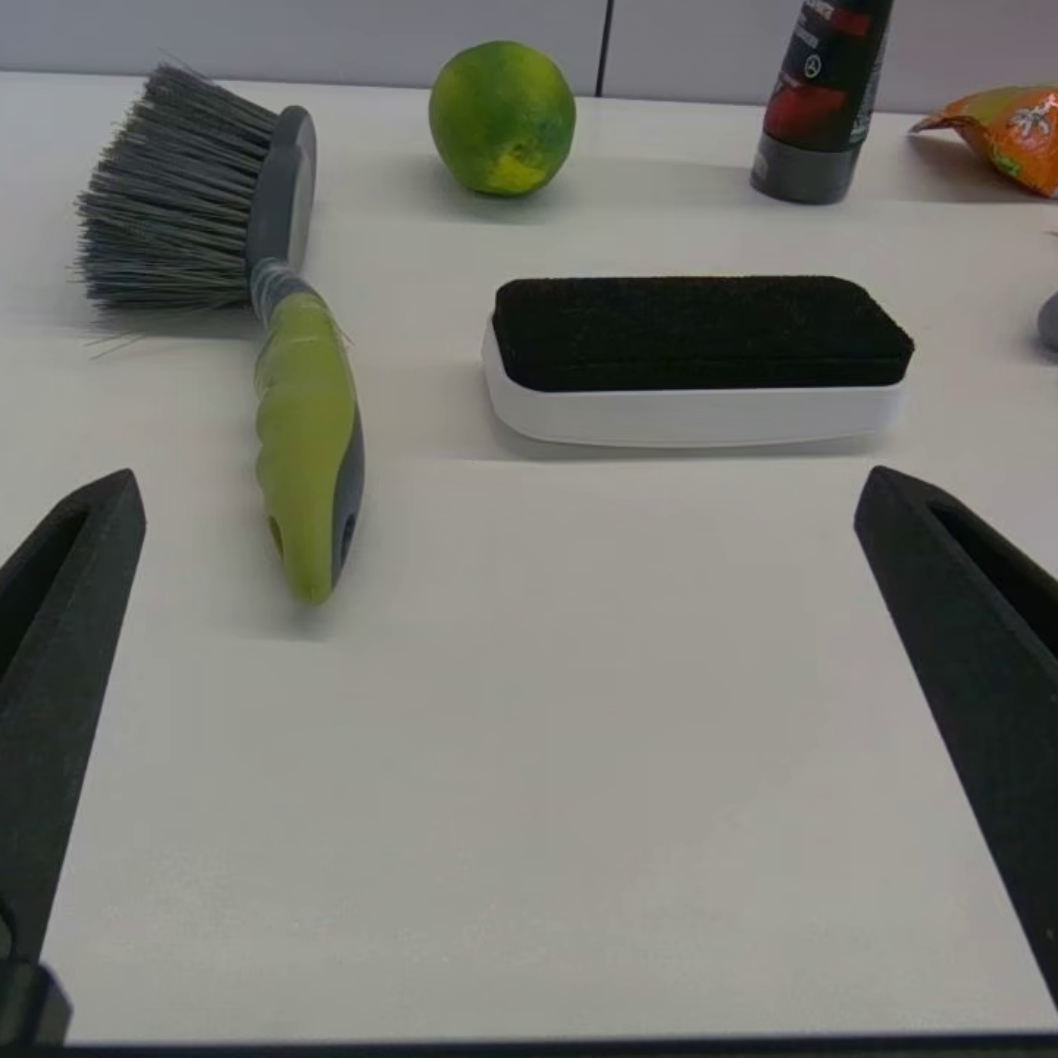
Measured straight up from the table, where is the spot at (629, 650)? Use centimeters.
The spot at (629, 650) is 0.0 cm above the table.

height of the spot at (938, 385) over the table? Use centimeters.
Relative to the table, the height of the spot at (938, 385) is 0.0 cm.

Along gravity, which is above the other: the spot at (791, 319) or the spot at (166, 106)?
Of the spot at (791, 319) and the spot at (166, 106), the spot at (166, 106) is higher.

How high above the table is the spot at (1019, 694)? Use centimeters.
Relative to the table, the height of the spot at (1019, 694) is 10.4 cm.

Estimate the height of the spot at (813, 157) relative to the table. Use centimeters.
Measured up from the table, the spot at (813, 157) is at 2.2 cm.

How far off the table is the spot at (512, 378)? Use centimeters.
Relative to the table, the height of the spot at (512, 378) is 2.4 cm.

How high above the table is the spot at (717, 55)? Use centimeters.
Measured up from the table, the spot at (717, 55) is at 2.7 cm.

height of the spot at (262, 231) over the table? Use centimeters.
The spot at (262, 231) is 3.4 cm above the table.

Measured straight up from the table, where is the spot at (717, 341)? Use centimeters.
Relative to the table, the height of the spot at (717, 341) is 3.0 cm.

